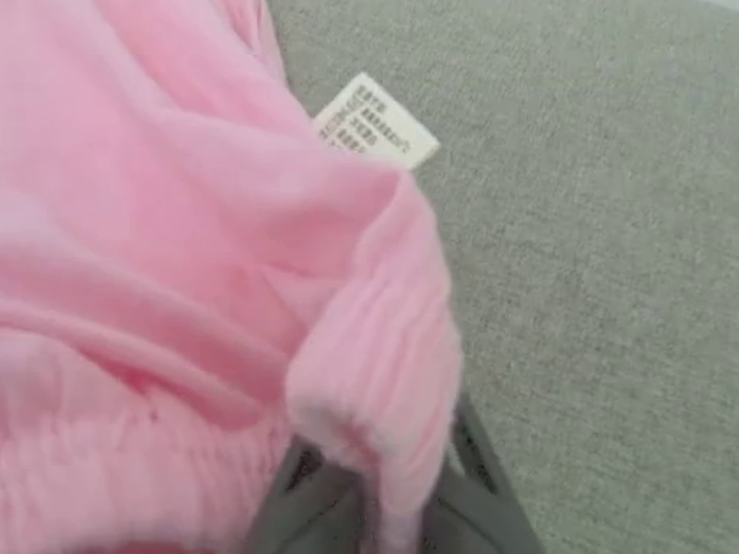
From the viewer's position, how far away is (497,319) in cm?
15.5

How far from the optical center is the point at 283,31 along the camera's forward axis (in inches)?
8.92

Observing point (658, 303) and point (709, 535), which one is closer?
point (709, 535)

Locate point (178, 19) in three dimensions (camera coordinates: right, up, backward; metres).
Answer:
(-0.047, 0.063, -0.176)

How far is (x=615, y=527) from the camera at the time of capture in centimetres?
12.8

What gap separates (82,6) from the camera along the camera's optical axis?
171mm

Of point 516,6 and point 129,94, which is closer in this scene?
point 129,94

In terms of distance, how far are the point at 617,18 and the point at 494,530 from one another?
25.0 centimetres

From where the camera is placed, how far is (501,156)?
0.194 meters

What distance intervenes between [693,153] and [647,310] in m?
0.071

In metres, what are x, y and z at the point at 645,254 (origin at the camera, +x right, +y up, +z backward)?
(0.068, 0.005, -0.174)

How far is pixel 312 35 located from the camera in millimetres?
227

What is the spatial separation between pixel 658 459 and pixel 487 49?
0.149m

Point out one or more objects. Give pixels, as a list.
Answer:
- ribbed band [381,383]

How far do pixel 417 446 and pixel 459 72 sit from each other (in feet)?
0.548

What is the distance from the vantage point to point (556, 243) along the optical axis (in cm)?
17.3

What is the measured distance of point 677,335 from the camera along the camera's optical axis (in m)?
0.157

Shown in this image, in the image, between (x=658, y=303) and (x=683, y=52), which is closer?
(x=658, y=303)
